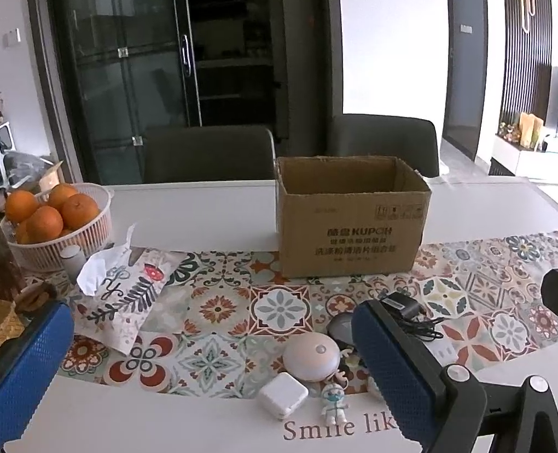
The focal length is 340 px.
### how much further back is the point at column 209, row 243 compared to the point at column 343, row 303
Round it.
12 cm

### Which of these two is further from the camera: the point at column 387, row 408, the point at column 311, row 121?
the point at column 311, row 121

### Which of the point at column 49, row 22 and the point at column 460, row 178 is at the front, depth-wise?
the point at column 460, row 178

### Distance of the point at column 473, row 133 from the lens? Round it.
341 cm

